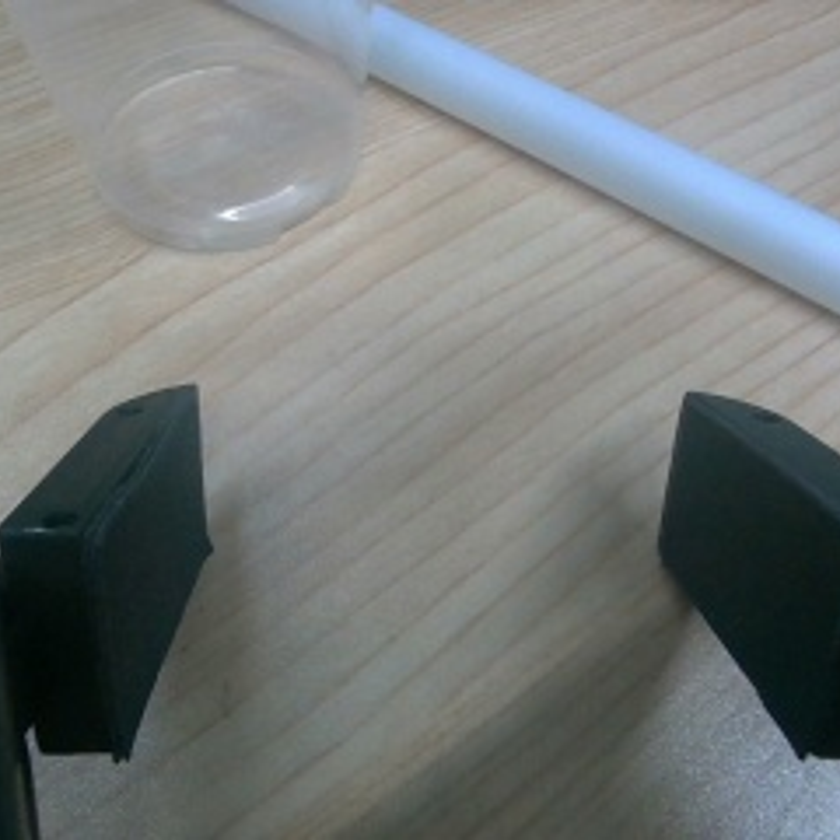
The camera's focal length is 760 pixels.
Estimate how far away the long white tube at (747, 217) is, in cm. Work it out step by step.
Actual size ≈ 1.2 cm
Opposite edges: (728, 255), (763, 187)
Size in the image = sqrt((763 - 728)^2 + (255 - 187)^2) = 76 px
Depth = focal length * actual size / size in the image = 760 * 1.2 / 76 = 12.0 cm
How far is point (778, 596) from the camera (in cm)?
7.3
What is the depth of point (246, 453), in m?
0.11
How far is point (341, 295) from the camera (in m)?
0.12
